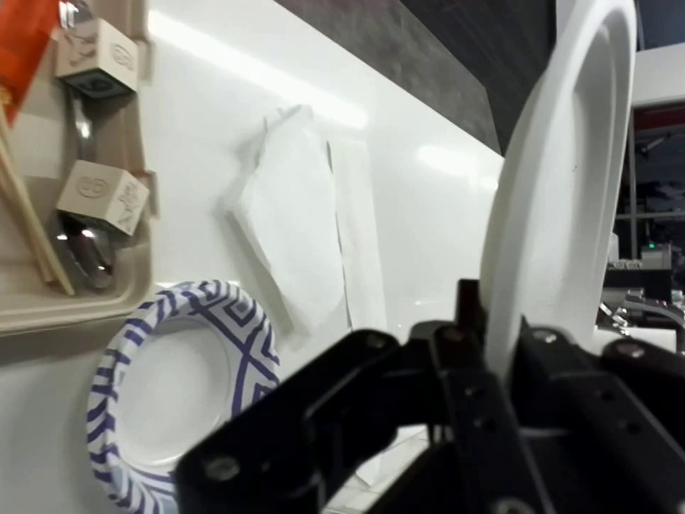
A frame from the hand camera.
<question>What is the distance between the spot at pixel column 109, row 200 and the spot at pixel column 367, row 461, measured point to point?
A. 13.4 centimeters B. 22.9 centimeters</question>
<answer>B. 22.9 centimeters</answer>
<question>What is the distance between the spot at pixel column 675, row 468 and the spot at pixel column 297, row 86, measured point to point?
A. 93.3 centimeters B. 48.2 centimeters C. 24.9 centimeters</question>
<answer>B. 48.2 centimeters</answer>
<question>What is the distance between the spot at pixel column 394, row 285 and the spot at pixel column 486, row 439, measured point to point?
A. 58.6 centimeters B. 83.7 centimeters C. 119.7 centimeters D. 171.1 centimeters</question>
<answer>A. 58.6 centimeters</answer>
